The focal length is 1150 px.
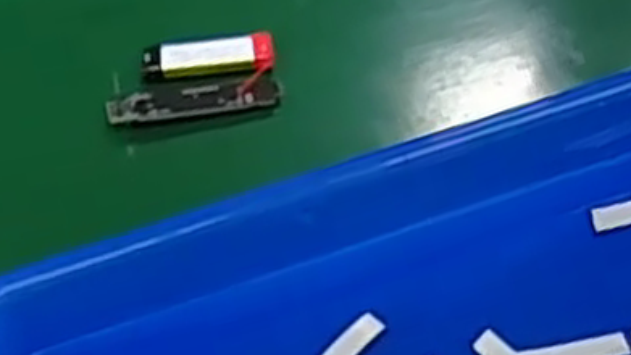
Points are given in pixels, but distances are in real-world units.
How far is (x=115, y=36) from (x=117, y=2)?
2.4 centimetres

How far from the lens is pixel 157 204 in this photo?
2.699 feet

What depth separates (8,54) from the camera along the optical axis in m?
0.783

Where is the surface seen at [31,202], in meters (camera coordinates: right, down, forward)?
(-0.201, 0.018, 0.807)

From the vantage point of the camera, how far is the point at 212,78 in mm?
479

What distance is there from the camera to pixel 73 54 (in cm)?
78.7

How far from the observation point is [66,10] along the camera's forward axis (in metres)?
0.777

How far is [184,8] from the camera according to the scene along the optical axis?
775 mm

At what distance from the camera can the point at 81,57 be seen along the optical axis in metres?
0.788

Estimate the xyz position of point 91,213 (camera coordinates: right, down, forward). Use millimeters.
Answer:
(-159, 26, 810)

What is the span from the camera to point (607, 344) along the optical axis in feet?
1.255

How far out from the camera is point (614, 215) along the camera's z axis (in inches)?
16.23

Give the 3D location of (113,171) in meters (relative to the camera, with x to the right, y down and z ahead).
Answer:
(-0.143, -0.004, 0.810)

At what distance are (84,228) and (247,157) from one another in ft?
0.416
